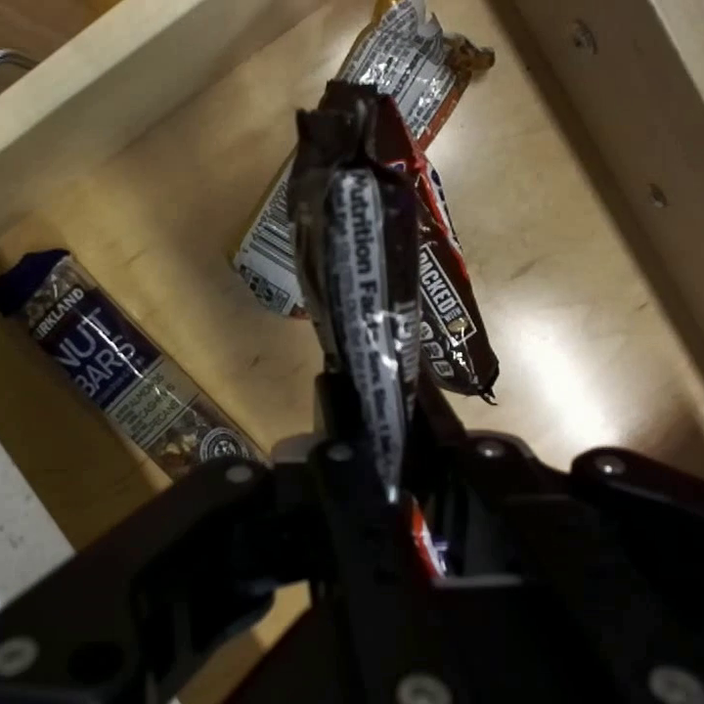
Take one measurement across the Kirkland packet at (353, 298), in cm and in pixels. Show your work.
Real size ≈ 2.3 cm
Edges: (306, 303), (418, 292)
Apparent size = √((418 - 306)² + (303 - 292)²) = 113 px
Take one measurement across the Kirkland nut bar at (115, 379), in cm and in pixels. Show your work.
Real size ≈ 3.4 cm
Edges: (95, 402), (150, 341)
Apparent size = √((150 - 95)² + (402 - 341)²) = 82 px
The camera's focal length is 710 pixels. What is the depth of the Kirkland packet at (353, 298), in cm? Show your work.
Depth = focal length × real size / apparent size = 710 × 2.3 / 113 = 14.5 cm
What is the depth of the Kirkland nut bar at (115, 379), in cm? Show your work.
Depth = focal length × real size / apparent size = 710 × 3.4 / 82 = 29.4 cm
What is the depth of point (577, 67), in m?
0.242
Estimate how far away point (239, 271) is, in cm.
27.5
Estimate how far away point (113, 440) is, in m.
0.316
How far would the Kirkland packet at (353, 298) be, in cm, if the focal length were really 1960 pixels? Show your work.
Depth = focal length × real size / apparent size = 1960 × 2.3 / 113 = 39.9 cm
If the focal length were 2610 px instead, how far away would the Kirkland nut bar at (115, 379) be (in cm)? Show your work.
Depth = focal length × real size / apparent size = 2610 × 3.4 / 82 = 108.2 cm
